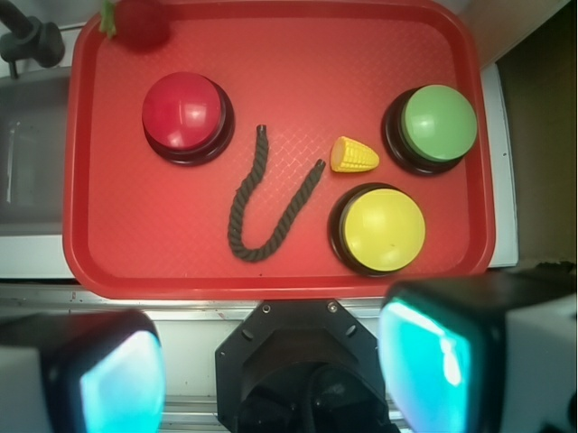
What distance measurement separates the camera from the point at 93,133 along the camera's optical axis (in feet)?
0.926

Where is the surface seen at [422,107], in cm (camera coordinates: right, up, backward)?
(13.2, 10.1, -25.9)

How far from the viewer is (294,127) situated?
0.955ft

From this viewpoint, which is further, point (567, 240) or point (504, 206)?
point (504, 206)

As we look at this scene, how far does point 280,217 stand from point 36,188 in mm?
247

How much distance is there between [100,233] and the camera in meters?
0.278

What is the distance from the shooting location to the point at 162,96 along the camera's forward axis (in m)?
0.256

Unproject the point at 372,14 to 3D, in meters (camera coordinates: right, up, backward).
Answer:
(0.103, 0.217, -0.299)

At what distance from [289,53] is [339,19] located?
6.7cm

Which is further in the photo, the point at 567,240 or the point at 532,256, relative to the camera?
the point at 532,256

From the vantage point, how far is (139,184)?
0.282 metres

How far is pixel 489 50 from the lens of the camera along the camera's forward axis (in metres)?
0.271

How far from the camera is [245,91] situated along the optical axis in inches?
11.47

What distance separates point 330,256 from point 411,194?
0.331 ft

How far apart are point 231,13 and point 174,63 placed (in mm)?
79

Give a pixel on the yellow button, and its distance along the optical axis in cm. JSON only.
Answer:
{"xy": [382, 228], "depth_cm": 25.3}

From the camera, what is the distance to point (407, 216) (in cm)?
25.4
